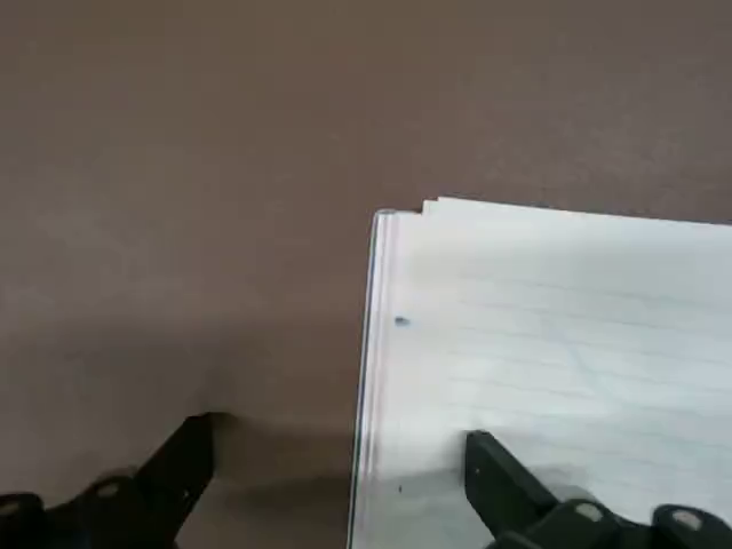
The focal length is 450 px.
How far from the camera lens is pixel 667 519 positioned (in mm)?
87

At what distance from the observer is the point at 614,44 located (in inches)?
5.46

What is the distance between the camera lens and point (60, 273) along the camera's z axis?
154 millimetres

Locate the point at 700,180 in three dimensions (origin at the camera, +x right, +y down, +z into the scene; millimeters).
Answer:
(103, -31, 137)

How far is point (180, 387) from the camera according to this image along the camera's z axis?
15.1cm

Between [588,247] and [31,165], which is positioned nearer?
[588,247]

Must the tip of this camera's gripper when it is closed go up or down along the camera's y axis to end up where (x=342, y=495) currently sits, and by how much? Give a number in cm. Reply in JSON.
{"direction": "down", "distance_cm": 2.0}

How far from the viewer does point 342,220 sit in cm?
14.6

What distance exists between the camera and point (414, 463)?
0.139 metres

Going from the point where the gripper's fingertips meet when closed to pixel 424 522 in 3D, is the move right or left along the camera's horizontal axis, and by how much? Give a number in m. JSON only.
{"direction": "right", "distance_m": 0.026}

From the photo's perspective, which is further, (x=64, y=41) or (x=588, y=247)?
(x=64, y=41)

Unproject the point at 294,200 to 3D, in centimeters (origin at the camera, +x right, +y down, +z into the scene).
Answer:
(-2.4, -2.7, 14.8)

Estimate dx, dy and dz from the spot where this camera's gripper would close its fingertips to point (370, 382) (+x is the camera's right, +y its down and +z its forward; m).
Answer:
(0.009, -0.018, -0.014)

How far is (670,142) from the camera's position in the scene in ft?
0.451

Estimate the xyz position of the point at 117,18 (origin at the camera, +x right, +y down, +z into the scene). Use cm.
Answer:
(-8.7, -9.1, 15.2)

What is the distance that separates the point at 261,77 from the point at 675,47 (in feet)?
0.434

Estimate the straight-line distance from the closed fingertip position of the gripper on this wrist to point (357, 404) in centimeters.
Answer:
1.6

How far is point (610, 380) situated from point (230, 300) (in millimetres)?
123

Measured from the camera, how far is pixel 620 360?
13.3 centimetres

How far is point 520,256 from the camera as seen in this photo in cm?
13.6

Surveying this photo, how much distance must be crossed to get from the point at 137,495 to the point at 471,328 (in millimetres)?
97

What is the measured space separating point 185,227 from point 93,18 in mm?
80

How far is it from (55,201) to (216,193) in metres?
0.059

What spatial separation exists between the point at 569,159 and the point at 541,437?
8.7 centimetres
